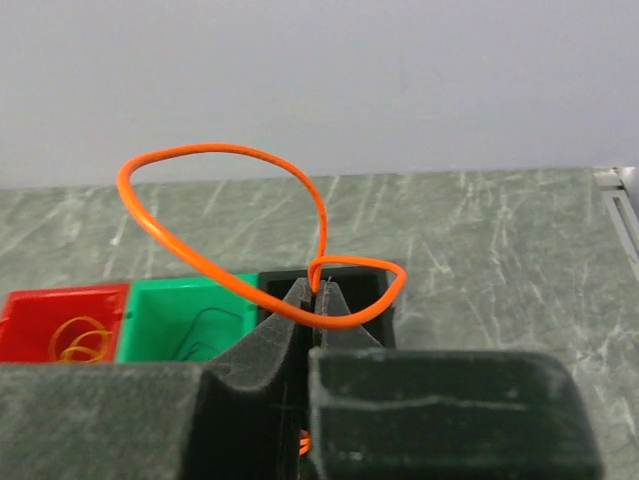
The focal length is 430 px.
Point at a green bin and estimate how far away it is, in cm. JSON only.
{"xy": [188, 319], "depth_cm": 45.5}
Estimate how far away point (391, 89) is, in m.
0.46
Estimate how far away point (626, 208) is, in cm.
52.7
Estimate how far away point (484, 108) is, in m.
0.48
